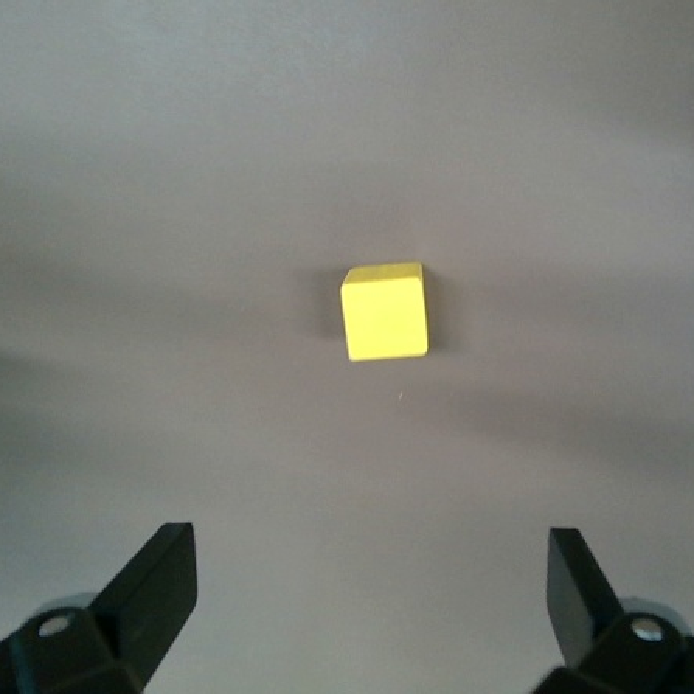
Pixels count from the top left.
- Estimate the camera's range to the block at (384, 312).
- Maybe 36.9 cm.
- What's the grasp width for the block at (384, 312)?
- 5.3 cm wide.
